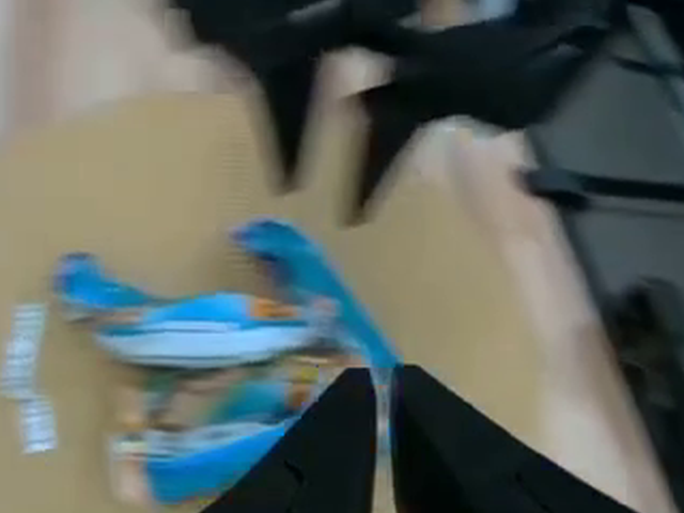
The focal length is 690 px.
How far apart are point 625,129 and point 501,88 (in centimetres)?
219.0

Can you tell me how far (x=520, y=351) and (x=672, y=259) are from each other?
5.530 feet

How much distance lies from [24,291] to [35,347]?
0.114 ft

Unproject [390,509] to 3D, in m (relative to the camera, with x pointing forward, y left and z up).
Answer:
(0.361, -0.025, -0.134)

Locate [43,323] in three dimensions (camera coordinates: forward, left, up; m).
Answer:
(0.363, 0.159, -0.036)

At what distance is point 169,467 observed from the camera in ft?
1.046

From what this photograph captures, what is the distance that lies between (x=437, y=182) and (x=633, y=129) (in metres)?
1.959

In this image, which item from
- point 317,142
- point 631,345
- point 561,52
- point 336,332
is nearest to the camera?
point 561,52

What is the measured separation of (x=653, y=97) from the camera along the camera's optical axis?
2.393 metres

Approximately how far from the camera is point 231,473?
324 millimetres

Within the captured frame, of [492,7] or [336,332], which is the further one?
[492,7]

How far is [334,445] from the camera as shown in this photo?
7.5 centimetres

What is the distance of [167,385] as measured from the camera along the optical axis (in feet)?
1.153

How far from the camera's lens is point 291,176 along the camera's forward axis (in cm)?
34.6

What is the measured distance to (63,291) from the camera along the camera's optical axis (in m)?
0.367

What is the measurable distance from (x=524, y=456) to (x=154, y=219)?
378 millimetres

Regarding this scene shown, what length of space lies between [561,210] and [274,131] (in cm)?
29.8

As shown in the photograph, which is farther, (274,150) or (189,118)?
(189,118)

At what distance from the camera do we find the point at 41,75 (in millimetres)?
463

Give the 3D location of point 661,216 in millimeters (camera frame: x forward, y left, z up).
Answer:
(2028, -923, 114)

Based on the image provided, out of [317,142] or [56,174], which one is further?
[317,142]

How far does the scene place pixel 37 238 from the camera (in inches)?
15.42

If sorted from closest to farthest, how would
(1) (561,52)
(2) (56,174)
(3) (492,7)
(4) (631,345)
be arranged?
1. (1) (561,52)
2. (2) (56,174)
3. (4) (631,345)
4. (3) (492,7)
